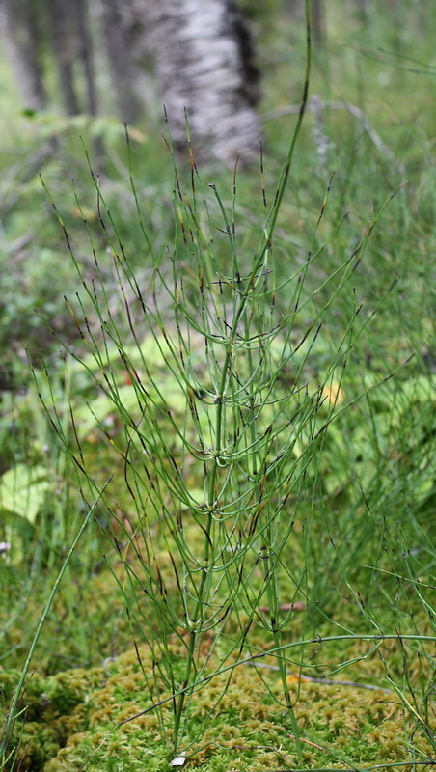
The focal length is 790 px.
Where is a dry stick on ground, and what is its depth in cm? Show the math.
Pixel: (323, 679)
Edges: (244, 662), (391, 691)
Span in the image = √((391 − 244)² + (691 − 662)²) = 150 px
Actual span ≈ 11.0 cm
Distance from the camera = focal length × actual span ÷ span in the image = 790 × 11.0 ÷ 150 = 57.9 cm
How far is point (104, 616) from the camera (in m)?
0.664
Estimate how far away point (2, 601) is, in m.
0.642
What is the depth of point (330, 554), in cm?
64.4
